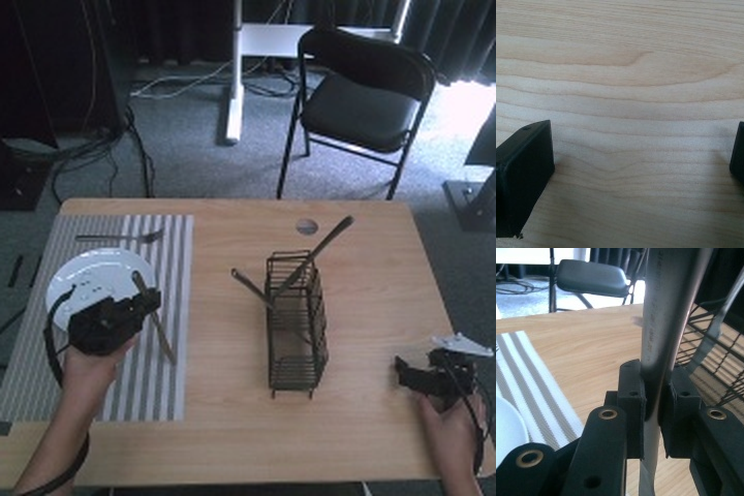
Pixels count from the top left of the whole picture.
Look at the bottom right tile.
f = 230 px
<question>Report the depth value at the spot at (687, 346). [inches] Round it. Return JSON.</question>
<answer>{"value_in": 18}</answer>
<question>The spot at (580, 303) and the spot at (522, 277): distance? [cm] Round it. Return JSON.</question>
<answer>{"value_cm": 66}</answer>
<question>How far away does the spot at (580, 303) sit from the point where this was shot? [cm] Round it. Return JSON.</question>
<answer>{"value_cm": 180}</answer>
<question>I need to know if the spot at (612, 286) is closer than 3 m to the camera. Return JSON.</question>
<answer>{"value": true}</answer>
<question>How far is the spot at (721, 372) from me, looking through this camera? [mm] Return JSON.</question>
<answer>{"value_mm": 419}</answer>
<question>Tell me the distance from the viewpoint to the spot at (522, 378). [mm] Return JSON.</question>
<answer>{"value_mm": 326}</answer>
